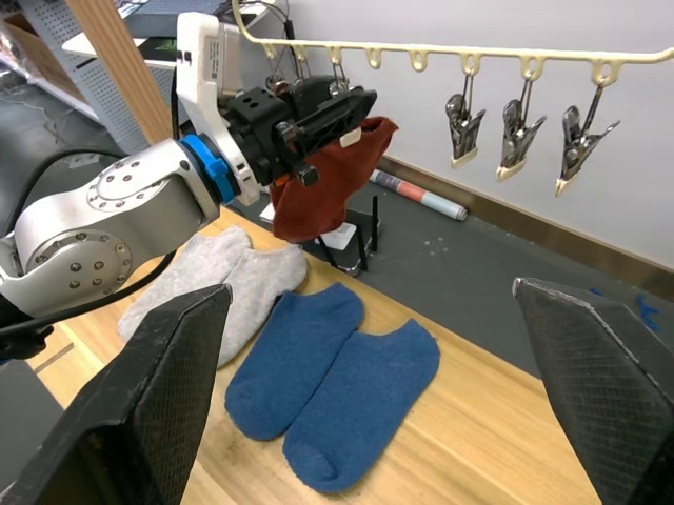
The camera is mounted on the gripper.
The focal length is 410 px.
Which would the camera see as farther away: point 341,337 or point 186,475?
Point 341,337.

